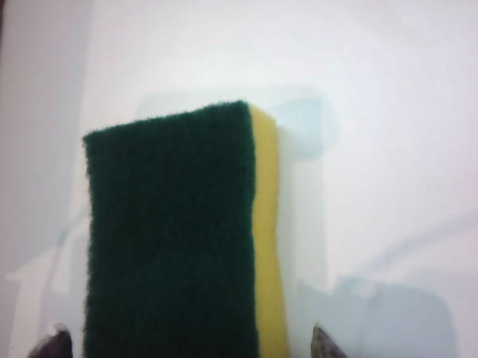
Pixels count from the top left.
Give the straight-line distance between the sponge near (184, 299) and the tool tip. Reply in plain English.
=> 2.5 cm away.
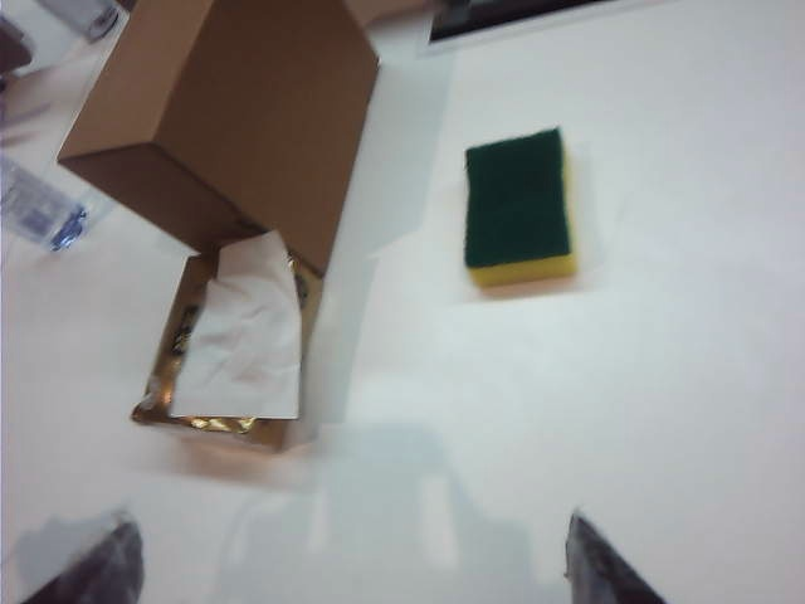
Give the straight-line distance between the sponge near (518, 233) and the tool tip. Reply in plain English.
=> 30.1 cm away.
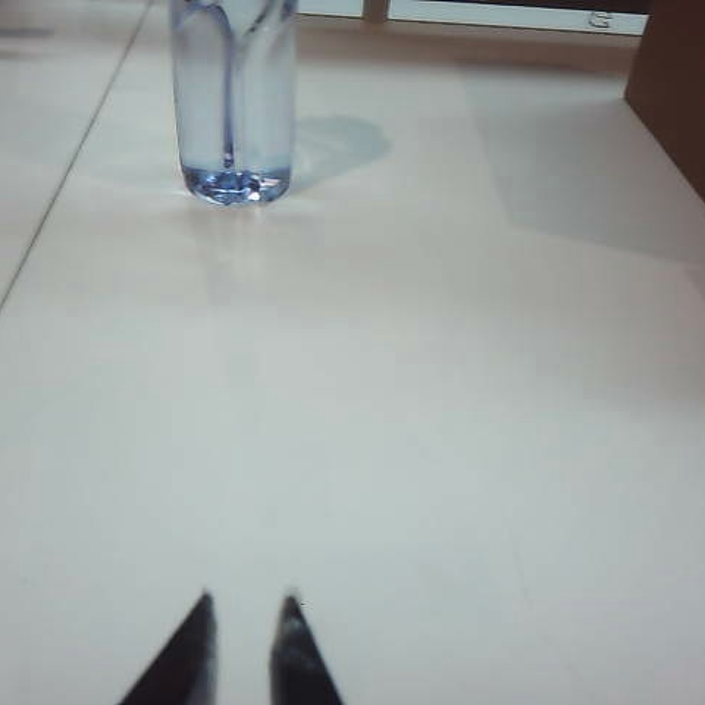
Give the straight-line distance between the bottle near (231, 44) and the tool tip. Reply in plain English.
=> 28.4 cm away.
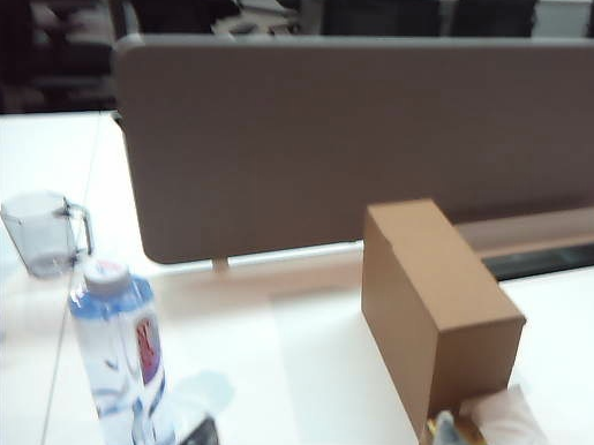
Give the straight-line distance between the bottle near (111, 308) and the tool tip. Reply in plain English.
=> 37.0 cm away.
